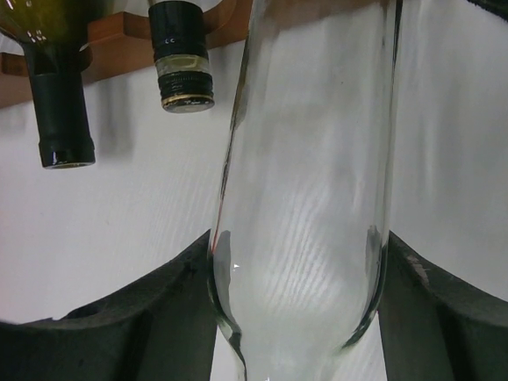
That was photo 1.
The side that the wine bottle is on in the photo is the left.
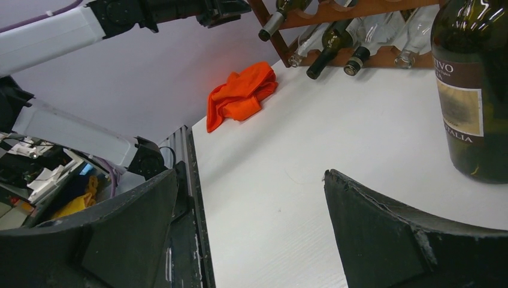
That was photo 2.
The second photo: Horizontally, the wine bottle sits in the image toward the right.
